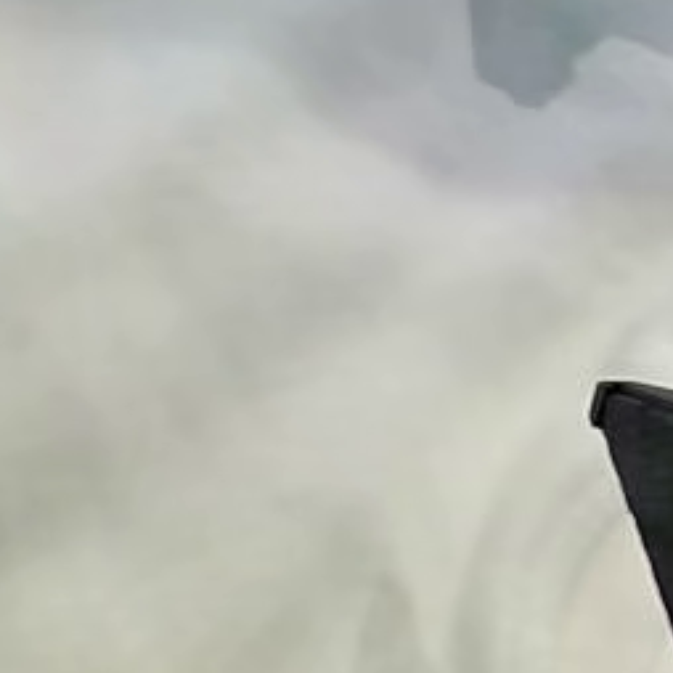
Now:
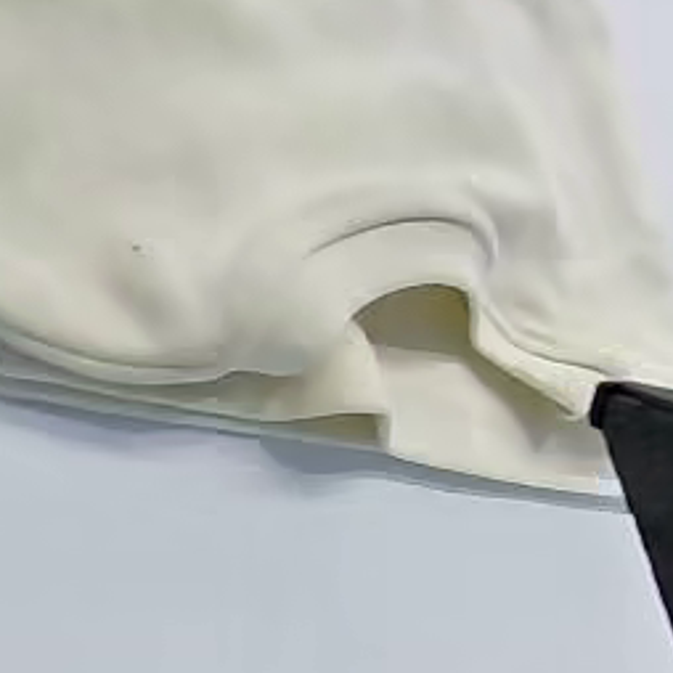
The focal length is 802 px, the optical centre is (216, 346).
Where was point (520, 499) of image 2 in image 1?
out of view
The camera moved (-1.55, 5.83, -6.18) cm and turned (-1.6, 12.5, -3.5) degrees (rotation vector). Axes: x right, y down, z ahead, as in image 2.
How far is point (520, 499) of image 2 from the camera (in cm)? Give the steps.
In image 1: out of view, so can't triangulate
Depth ≈ 25.3 cm
